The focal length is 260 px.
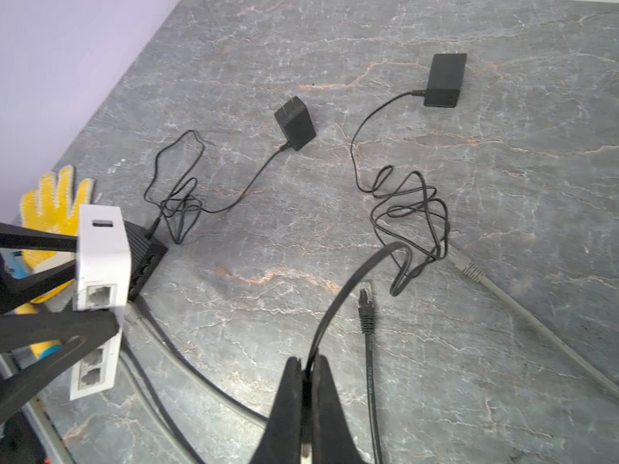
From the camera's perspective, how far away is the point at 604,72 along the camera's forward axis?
267 millimetres

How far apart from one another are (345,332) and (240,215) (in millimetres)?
181

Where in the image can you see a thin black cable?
(347, 289)

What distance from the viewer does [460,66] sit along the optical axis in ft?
0.931

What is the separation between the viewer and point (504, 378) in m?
0.216

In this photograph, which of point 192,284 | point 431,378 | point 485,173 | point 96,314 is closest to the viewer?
point 96,314

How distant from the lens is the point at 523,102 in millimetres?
280

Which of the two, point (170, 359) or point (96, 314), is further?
point (170, 359)

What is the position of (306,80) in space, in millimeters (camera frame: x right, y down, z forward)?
(-4, -208, 373)

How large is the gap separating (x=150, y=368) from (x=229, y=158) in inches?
10.34

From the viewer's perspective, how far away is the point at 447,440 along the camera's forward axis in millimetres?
214

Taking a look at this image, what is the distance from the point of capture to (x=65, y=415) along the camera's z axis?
0.311 meters

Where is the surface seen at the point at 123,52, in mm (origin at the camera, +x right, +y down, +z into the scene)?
(-399, -361, 538)

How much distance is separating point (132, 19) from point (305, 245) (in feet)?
2.029

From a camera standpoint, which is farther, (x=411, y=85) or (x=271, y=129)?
(x=271, y=129)

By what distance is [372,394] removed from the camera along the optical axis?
227 mm

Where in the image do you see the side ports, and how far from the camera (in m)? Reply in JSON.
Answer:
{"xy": [99, 295], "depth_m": 0.146}

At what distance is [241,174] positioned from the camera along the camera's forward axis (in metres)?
0.350

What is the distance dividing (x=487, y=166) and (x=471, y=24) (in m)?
0.195
